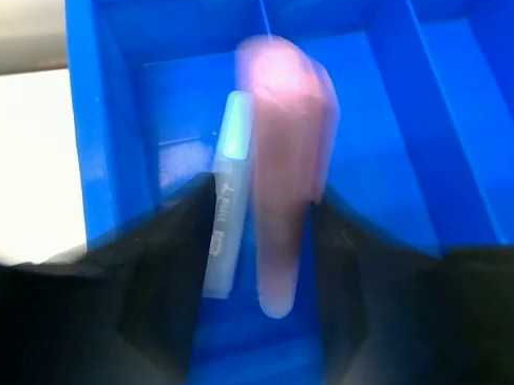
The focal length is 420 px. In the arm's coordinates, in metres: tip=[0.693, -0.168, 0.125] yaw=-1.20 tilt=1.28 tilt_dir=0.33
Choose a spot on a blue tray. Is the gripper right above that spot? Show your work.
Blue tray: at (87, 94)
Where the gripper would land: (247, 224)
Error right in the image ≈ -0.070 m
Error up in the image ≈ 0.040 m
Image right, in the arm's axes = (cos(yaw), sin(yaw)) = (cos(-1.20), sin(-1.20)) = (0.362, -0.932)
Image up, in the arm's axes = (-sin(yaw), cos(yaw)) = (0.932, 0.362)
Move = error right × image right + error up × image up = -0.070 × (0.362, -0.932) + 0.040 × (0.932, 0.362) = (0.012, 0.080) m
Goal = tip + move = (0.693, -0.168) + (0.012, 0.080) = (0.705, -0.088) m
Distance to move = √(0.012² + 0.080²) = 0.081 m
Lined up (within 0.02 m)? 0.081 ≥ 0.02, so no
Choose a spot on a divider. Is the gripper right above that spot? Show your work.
Divider: at (262, 6)
Where the gripper would land: (247, 224)
Error right in the image ≈ 0.002 m
Error up in the image ≈ 0.107 m
Image right, in the arm's axes = (cos(yaw), sin(yaw)) = (cos(-1.20), sin(-1.20)) = (0.362, -0.932)
Image up, in the arm's axes = (-sin(yaw), cos(yaw)) = (0.932, 0.362)
Move = error right × image right + error up × image up = 0.002 × (0.362, -0.932) + 0.107 × (0.932, 0.362) = (0.100, 0.037) m
Goal = tip + move = (0.693, -0.168) + (0.100, 0.037) = (0.793, -0.131) m
Distance to move = √(0.100² + 0.037²) = 0.107 m
Lined up (within 0.02 m)? 0.107 ≥ 0.02, so no
